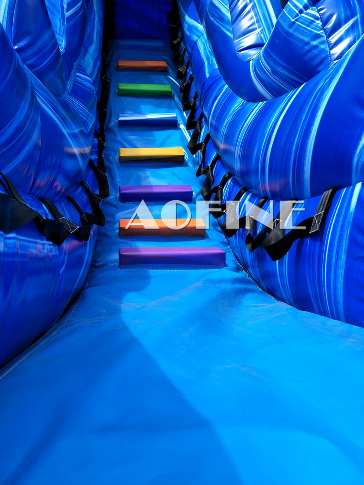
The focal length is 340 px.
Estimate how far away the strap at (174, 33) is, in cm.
404.7
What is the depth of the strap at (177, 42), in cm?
390.5
